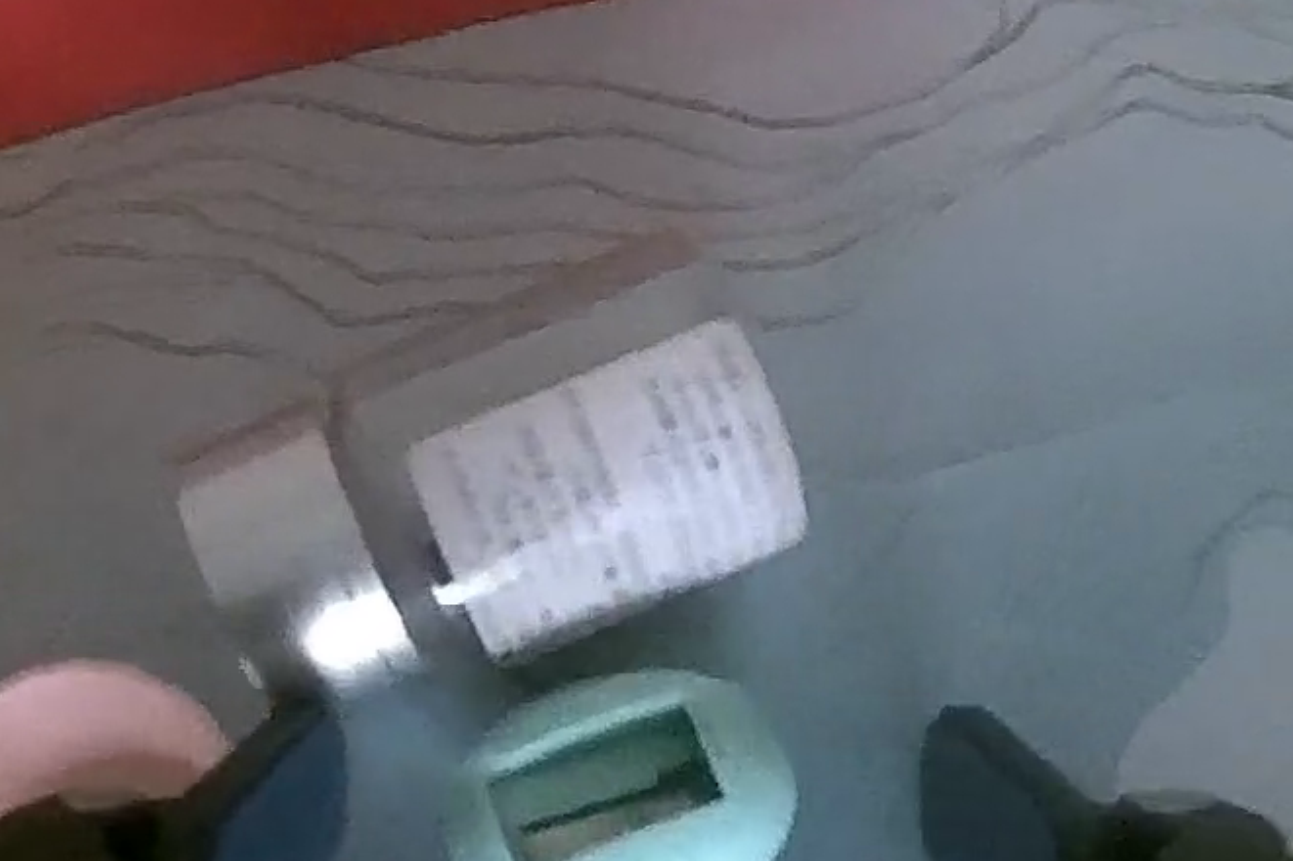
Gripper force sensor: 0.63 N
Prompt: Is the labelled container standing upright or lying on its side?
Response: Lying on its side

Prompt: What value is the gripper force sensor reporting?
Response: The gripper force sensor is reporting 0.63 N.

Prompt: How wide does the bottle seen at <515, 511> measure, in cm?
Response: Best guess: 3.7 cm.

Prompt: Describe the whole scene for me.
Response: A container with a shiny cap-like end and a white printed label lies on a grey surface with dark wavy lines. Near it is a pale green rounded object with a rectangular opening, with a pink rounded object at the lower left and something red in the top left corner. Dark gripper fingers reach in from the bottom, and the picture is rather blurry.

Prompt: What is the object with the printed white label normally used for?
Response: It is normally used for holding something such as pills or a liquid until it is needed.

